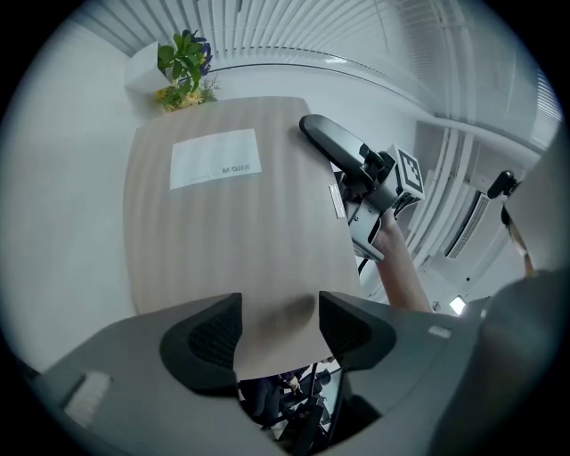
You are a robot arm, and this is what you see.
Prompt: Which is the more distant of point x=348, y=111 and point x=325, y=125? Reply in plain English.
Response: Point x=348, y=111.

Prompt: i need the depth for point x=173, y=285
Reply in plain English.
Response: Somewhere near 8.9 cm.

Prompt: How far off is point x=305, y=184 from whoever took this picture? Reply in plain English.
Response: Looks like 12.7 cm.

Prompt: What is the distance between the camera and point x=317, y=178? Reply in plain English.
Response: Close to 13.1 cm.

Prompt: From this vantage point, how far off is point x=175, y=285? Reply in plain English.
Response: Its depth is about 8.9 cm.

